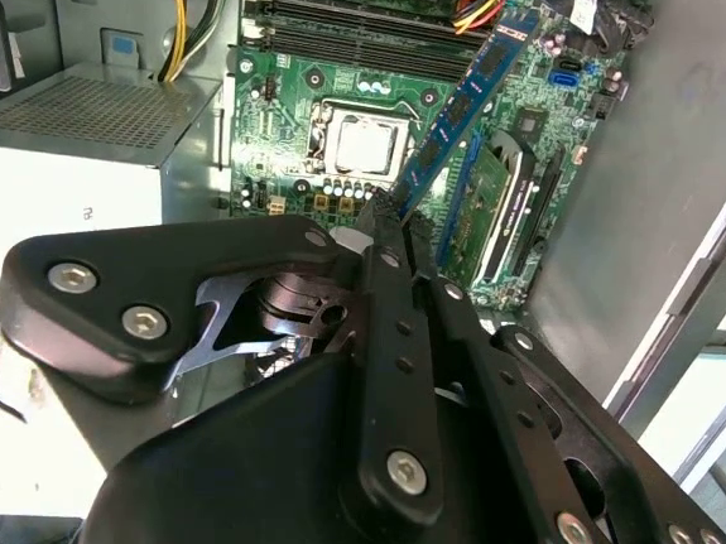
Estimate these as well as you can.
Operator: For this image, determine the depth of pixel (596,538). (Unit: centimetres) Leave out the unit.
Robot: 7
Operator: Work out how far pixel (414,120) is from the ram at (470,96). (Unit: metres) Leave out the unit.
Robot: 0.18
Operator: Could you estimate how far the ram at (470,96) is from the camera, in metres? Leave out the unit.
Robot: 0.16
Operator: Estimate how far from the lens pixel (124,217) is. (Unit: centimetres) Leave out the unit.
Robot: 20
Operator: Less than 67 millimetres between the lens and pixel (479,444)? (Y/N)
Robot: N.
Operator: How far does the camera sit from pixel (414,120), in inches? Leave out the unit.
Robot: 13
